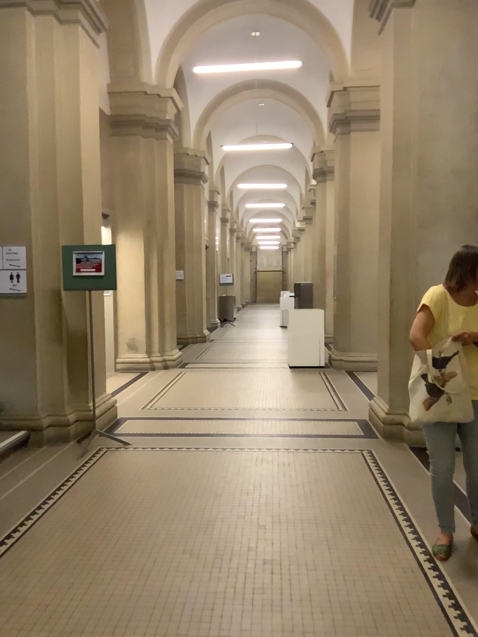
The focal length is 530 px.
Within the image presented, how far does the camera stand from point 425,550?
2.86 m

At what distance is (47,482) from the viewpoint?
12.8ft

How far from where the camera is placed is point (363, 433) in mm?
4914

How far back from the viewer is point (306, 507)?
11.1 ft

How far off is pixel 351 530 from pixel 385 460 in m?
1.25

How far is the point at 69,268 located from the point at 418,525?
3430 mm

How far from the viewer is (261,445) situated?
463 centimetres

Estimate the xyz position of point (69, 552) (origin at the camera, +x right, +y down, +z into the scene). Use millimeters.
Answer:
(-923, 1278, 2861)

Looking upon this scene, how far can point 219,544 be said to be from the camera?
2.94m

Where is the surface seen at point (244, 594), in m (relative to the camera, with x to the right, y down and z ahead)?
(0.02, 1.30, 2.47)

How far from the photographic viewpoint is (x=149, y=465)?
4.20 m

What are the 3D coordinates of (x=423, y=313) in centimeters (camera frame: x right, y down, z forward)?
(96, -2, 277)

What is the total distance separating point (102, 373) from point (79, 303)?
0.69 meters

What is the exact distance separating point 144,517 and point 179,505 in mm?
265

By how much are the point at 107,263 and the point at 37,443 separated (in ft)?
5.66

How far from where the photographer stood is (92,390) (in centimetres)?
477

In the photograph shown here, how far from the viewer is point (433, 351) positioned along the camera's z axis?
272 cm

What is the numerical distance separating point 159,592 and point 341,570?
0.91m
